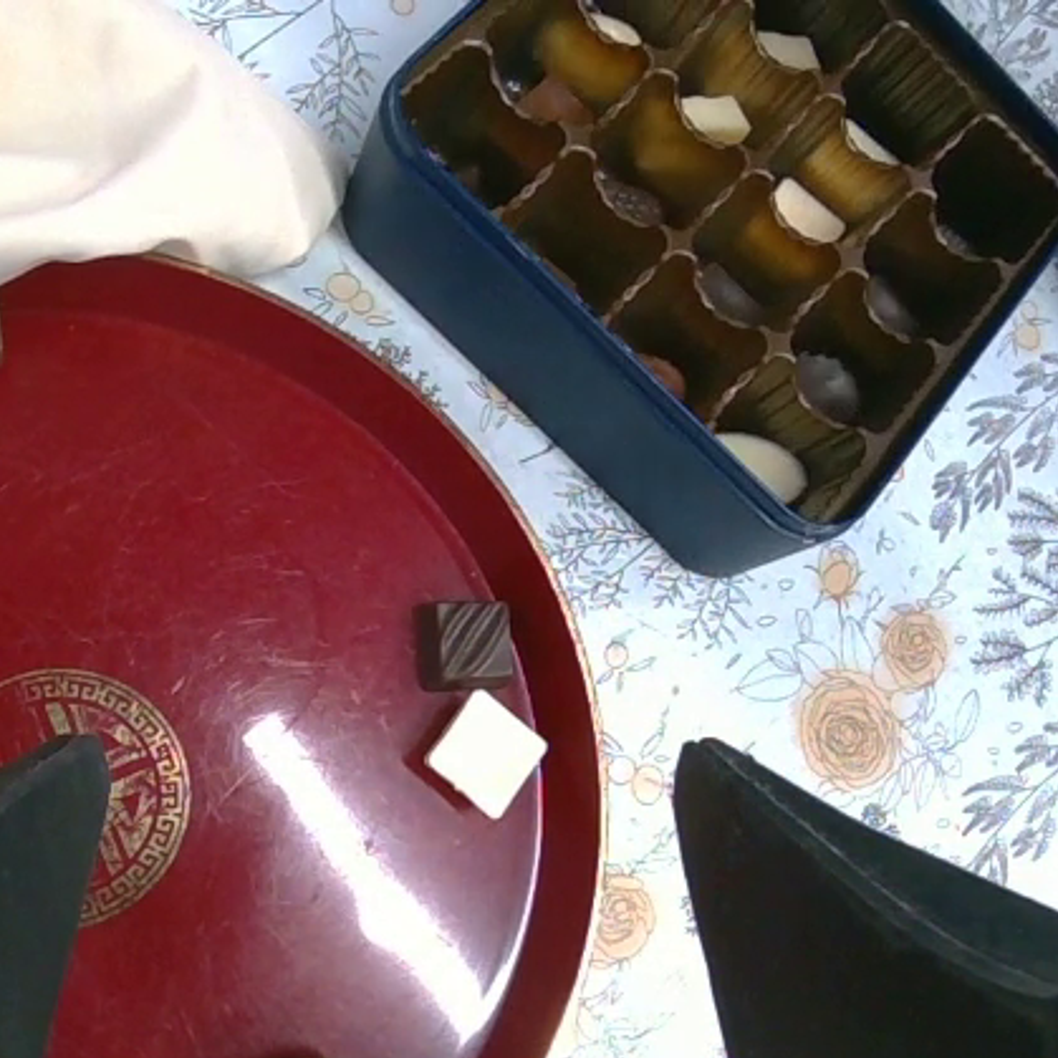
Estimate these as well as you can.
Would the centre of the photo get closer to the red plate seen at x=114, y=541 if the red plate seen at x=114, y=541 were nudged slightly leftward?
No.

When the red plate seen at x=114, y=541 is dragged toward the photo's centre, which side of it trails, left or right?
Left.

